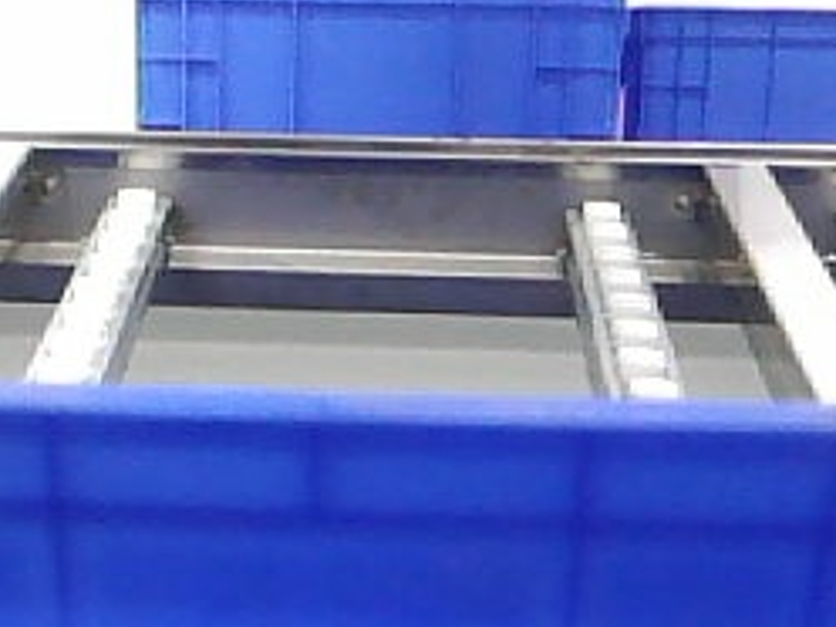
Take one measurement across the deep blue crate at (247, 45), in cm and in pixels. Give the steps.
Physical span ≈ 42.4 cm
Edge pixels: (138, 46), (617, 55)
Span in the image = √((617 - 138)² + (55 - 46)²) = 479 px
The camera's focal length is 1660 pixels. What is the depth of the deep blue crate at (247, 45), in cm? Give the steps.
Depth = focal length · physical span / span in the image = 1660 · 42.4 / 479 = 146.9 cm
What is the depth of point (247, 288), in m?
1.12
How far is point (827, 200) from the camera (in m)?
1.09
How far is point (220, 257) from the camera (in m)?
1.12
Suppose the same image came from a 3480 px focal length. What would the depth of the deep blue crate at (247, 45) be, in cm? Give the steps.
Depth = focal length · physical span / span in the image = 3480 · 42.4 / 479 = 308.0 cm
